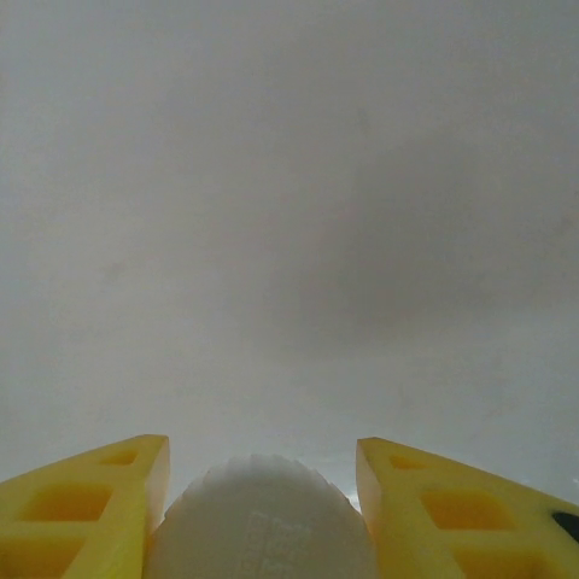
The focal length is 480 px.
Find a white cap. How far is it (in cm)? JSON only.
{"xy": [245, 537], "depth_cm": 7.3}
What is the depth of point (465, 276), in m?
0.119
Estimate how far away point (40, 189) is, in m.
0.149
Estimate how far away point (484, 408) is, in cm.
12.4
